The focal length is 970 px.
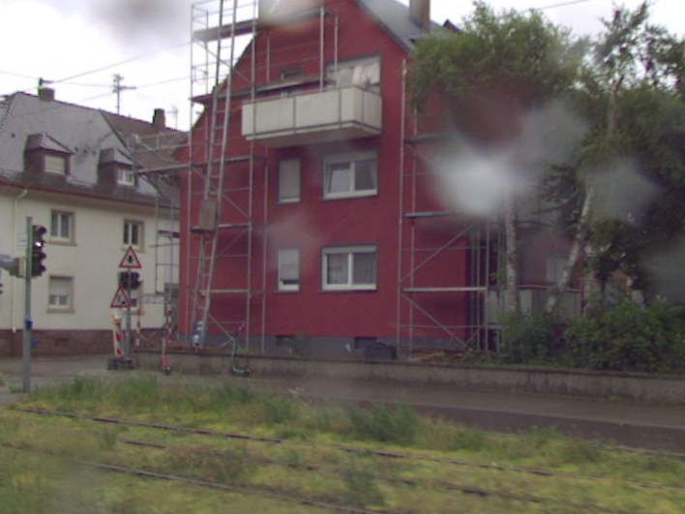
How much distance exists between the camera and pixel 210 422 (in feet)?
49.5

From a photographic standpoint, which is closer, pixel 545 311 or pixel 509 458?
pixel 509 458

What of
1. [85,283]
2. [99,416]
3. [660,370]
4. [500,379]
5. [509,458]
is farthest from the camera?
[85,283]

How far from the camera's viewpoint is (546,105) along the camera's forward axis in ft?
75.3

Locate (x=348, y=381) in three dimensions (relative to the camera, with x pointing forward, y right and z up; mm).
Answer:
(24799, 154, -3149)

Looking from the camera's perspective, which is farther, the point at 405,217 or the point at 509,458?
the point at 405,217

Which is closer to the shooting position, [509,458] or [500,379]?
[509,458]

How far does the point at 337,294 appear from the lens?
28846mm

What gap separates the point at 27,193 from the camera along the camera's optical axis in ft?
126

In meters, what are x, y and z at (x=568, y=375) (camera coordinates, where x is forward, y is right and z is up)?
(21.11, 4.93, -2.51)

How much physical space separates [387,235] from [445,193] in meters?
2.15

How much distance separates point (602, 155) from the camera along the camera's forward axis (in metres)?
20.6

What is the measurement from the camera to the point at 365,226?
28232mm

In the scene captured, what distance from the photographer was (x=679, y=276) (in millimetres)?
21239

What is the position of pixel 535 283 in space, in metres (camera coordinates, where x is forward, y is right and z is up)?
(30.25, 6.02, -0.82)

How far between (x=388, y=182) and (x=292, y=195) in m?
3.53

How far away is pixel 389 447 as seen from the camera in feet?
39.9

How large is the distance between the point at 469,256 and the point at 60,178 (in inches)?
866

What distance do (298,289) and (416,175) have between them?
16.8 feet

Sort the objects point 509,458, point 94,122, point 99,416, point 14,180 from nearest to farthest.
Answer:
point 509,458 < point 99,416 < point 14,180 < point 94,122

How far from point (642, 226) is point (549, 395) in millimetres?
4627

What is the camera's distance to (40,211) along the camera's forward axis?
3983 centimetres

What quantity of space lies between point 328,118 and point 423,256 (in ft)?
15.1
